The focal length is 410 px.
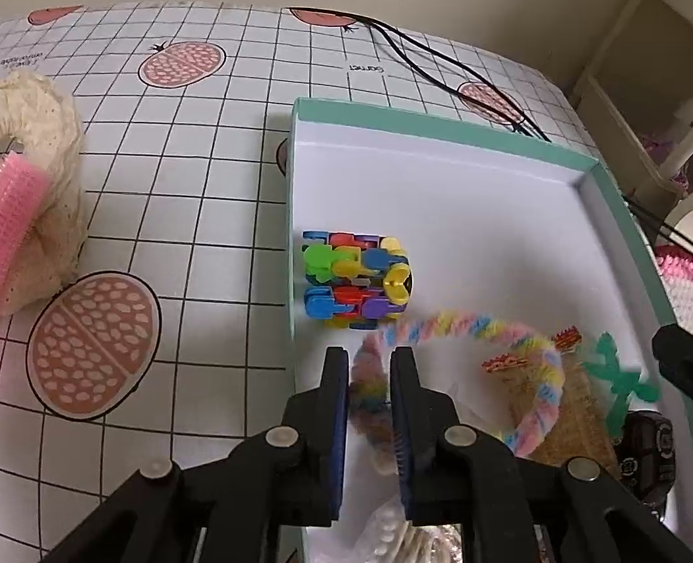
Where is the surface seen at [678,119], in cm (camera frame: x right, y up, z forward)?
(54.8, 26.0, 46.2)

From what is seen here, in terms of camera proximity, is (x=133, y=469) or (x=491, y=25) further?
(x=491, y=25)

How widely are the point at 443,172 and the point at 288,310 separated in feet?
0.478

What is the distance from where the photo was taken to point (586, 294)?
0.223 m

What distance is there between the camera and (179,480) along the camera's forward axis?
0.070 meters

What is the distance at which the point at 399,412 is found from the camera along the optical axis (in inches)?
3.90

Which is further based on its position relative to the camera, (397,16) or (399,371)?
(397,16)

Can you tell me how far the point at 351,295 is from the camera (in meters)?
0.150

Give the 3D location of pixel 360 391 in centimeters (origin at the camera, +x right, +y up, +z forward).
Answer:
(0.4, -3.5, 12.6)

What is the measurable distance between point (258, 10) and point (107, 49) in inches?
5.77

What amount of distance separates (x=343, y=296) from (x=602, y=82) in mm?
520

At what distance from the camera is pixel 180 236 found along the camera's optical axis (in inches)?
7.27

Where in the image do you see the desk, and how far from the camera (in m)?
[182,199], 0.195 m

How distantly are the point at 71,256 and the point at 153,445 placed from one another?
0.093 m

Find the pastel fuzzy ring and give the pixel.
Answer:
[525, 354]

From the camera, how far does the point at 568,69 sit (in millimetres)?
432

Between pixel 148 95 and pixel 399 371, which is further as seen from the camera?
pixel 148 95

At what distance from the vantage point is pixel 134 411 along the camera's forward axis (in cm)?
14.0

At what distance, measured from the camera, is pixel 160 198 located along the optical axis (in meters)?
0.193
